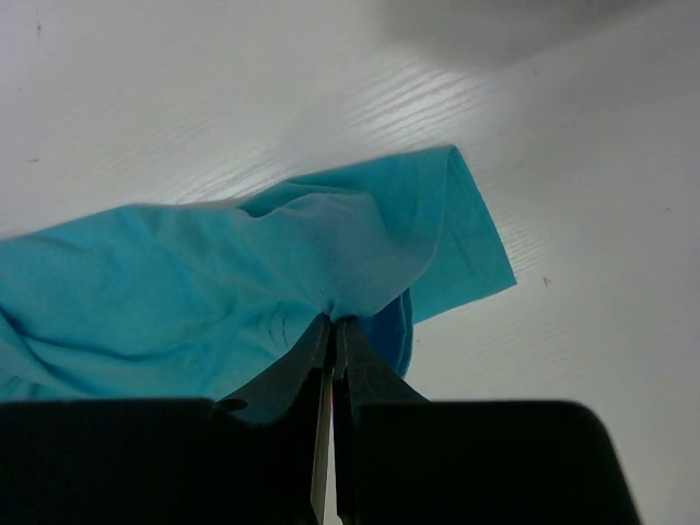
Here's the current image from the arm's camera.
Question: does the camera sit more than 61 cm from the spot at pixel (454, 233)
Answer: No.

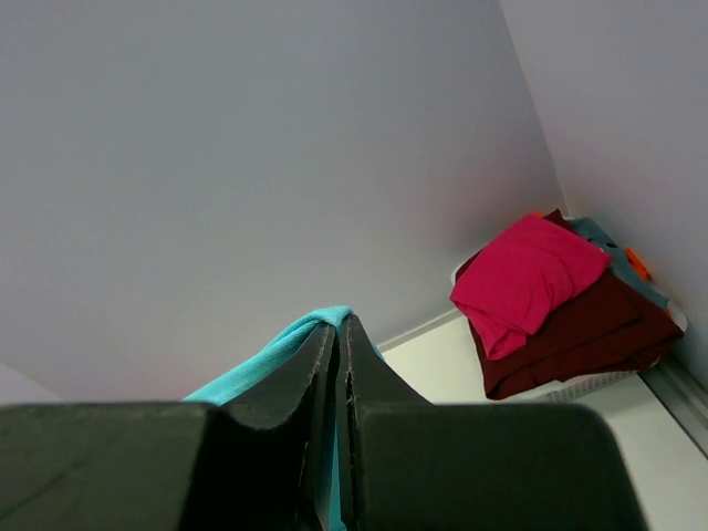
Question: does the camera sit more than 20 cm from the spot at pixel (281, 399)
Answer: No.

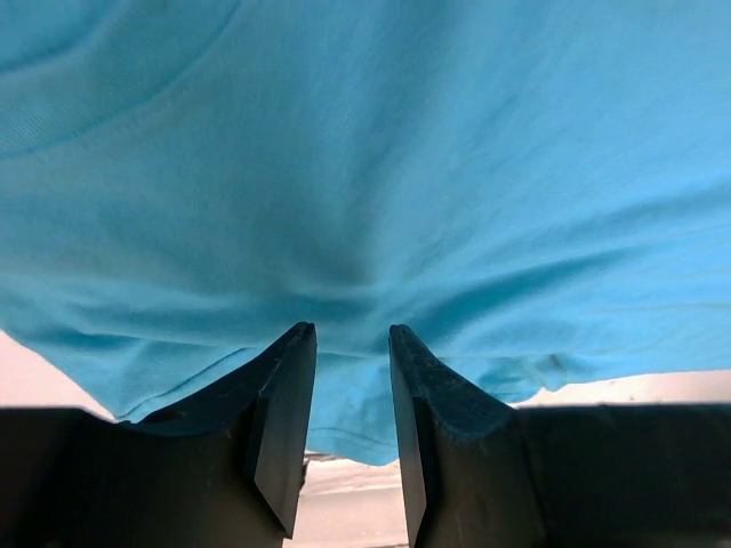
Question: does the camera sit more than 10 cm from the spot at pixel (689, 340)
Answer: Yes.

